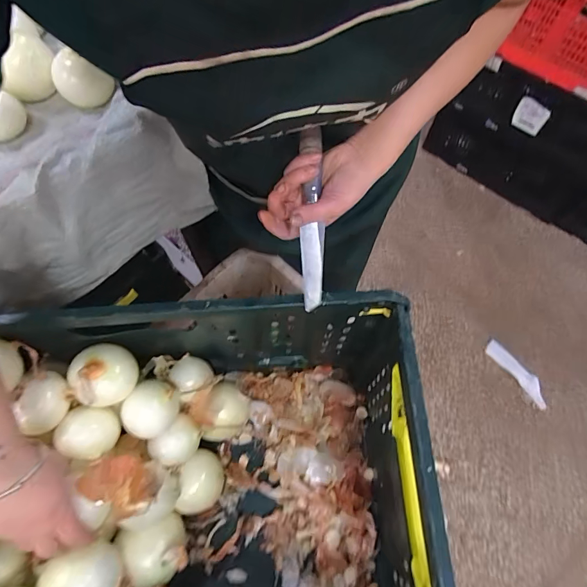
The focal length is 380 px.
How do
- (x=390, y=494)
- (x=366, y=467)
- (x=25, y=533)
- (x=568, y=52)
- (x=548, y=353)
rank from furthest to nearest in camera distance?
1. (x=548, y=353)
2. (x=568, y=52)
3. (x=366, y=467)
4. (x=390, y=494)
5. (x=25, y=533)

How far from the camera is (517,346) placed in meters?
1.25

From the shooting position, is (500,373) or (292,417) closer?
(292,417)

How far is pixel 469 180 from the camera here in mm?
1499

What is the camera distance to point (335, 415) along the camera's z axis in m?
0.59

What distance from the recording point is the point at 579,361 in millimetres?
1245

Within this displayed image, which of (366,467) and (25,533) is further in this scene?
(366,467)

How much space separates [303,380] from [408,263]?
90.2cm

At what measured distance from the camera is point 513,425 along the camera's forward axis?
116.4cm

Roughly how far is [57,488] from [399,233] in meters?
1.28

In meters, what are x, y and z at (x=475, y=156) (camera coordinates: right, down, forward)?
(0.706, -0.532, 1.463)

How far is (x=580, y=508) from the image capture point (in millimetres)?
1089

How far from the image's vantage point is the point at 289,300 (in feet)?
1.30

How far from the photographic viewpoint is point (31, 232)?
1.483ft

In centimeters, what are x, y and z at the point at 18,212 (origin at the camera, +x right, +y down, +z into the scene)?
(-31.4, -9.3, 43.2)

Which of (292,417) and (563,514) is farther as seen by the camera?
(563,514)

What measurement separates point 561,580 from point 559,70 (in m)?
1.45

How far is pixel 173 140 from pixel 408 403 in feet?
1.48

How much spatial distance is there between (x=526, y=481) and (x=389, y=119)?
46.47 inches

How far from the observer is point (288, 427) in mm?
598

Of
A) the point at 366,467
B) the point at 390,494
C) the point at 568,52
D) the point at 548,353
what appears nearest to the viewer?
the point at 390,494

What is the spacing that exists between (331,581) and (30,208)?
618mm

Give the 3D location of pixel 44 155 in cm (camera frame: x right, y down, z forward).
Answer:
(-30.1, -16.8, 45.7)
